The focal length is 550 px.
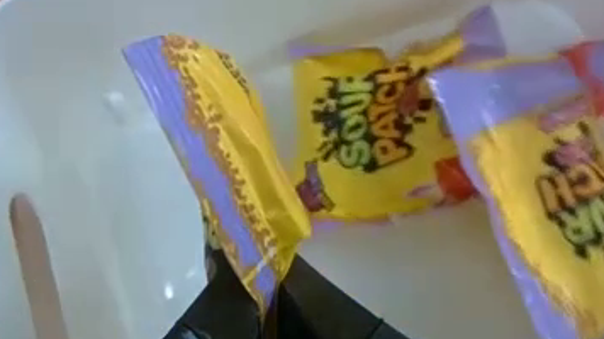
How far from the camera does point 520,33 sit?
0.651 feet

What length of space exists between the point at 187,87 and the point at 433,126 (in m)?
0.102

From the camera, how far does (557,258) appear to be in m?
0.162

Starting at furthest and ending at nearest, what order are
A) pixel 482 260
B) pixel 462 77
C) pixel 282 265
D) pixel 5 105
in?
pixel 482 260
pixel 462 77
pixel 5 105
pixel 282 265

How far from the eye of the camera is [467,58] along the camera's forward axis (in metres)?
0.174

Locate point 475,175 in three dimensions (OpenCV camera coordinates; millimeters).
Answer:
(48, 2, 163)

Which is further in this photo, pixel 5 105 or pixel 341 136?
pixel 341 136

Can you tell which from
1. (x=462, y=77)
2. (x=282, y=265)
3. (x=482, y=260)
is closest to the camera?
(x=282, y=265)

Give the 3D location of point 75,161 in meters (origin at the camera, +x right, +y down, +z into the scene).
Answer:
(-0.076, -0.003, 0.176)

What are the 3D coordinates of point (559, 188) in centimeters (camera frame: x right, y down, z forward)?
(7.2, 0.6, 16.9)

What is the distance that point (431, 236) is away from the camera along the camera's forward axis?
18.8 centimetres

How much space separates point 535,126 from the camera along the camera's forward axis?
0.170 m

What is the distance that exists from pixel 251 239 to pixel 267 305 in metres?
0.011

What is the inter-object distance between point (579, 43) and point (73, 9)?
16.4 centimetres

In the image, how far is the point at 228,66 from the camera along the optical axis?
0.344 ft

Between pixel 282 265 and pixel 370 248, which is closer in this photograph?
pixel 282 265

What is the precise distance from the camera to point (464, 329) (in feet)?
0.602

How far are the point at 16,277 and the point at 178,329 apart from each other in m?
0.062

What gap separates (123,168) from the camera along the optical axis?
0.612 ft

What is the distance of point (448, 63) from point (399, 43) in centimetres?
1.7

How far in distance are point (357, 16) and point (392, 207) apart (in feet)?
0.201

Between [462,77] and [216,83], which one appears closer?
[216,83]

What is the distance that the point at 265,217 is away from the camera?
0.094 metres
